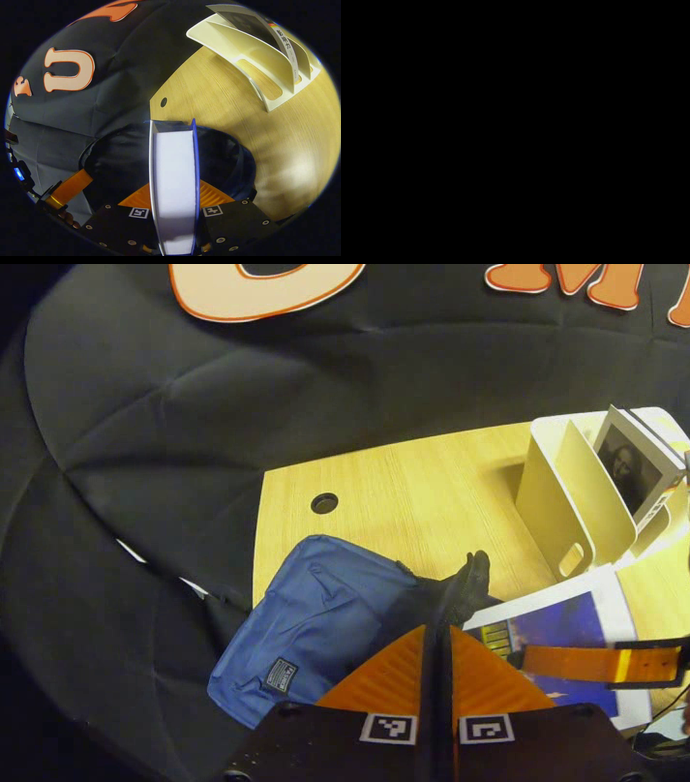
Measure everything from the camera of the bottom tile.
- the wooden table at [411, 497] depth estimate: 58.3 centimeters
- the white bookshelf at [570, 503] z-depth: 32.8 centimeters
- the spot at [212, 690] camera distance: 31.2 centimeters
